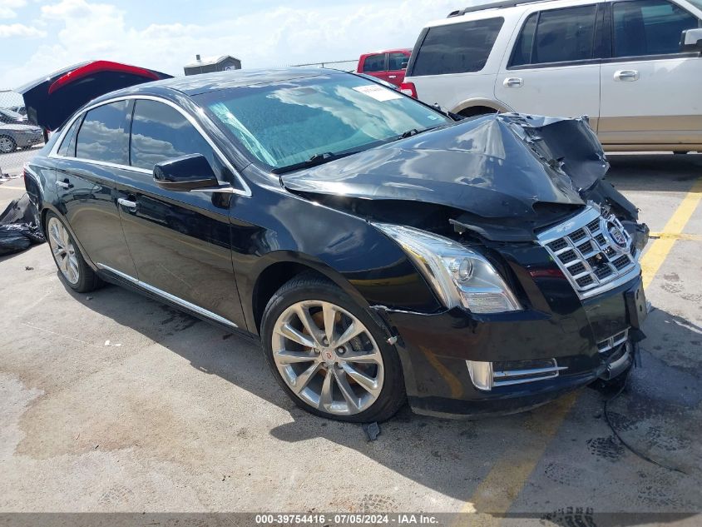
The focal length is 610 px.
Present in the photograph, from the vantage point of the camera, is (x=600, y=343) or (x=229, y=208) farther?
(x=229, y=208)

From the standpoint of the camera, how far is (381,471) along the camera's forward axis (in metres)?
2.65

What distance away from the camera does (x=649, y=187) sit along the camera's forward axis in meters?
6.49

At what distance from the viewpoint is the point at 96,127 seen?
14.7 feet

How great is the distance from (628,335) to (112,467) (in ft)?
8.09

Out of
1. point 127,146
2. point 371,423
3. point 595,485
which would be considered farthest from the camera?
point 127,146

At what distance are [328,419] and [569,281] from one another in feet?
4.44

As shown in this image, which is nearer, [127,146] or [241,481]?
[241,481]

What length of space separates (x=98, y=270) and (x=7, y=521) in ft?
7.81

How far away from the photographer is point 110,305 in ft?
16.2

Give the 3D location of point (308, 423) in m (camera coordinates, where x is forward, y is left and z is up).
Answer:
(3.04, 0.22, -0.80)

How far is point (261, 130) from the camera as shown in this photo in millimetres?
3382

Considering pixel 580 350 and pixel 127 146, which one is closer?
pixel 580 350

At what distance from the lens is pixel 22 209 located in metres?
7.60

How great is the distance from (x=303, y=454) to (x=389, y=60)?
1691 centimetres

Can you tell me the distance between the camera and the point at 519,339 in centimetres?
240

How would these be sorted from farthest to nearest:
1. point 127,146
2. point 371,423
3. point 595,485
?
point 127,146 > point 371,423 > point 595,485

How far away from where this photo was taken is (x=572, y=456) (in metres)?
2.58

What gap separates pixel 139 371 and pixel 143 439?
0.79m

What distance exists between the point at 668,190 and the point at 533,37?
233cm

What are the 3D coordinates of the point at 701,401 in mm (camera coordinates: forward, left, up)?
(2818, -1631, -642)

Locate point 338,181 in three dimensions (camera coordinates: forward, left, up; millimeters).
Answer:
(2812, 56, 379)

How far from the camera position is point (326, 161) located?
10.6ft
